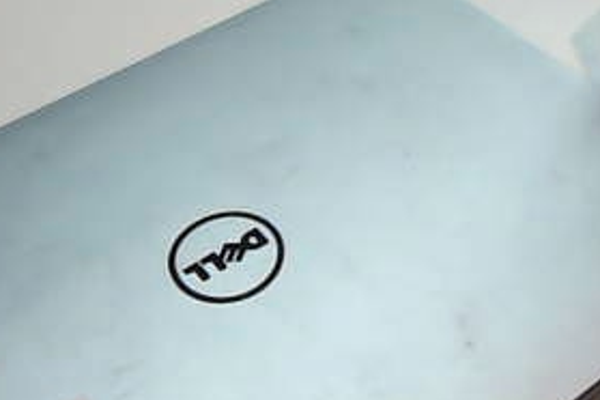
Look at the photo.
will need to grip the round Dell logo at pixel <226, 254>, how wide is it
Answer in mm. I'd estimate 39 mm.
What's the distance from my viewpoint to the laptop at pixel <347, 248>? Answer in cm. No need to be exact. Close to 34 cm.
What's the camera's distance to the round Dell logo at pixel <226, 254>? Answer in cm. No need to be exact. Around 34 cm.
